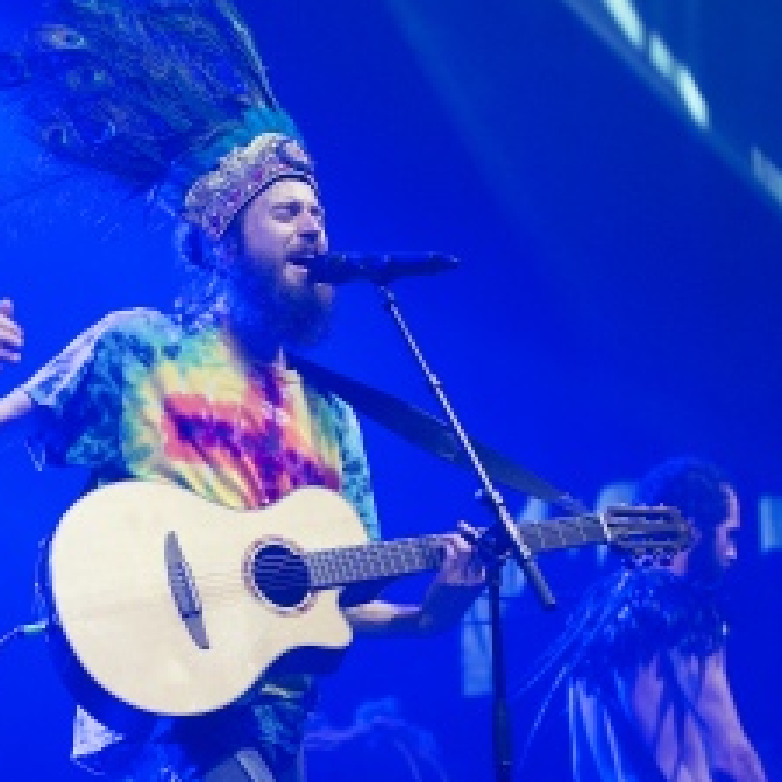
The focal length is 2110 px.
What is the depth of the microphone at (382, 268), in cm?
377.5
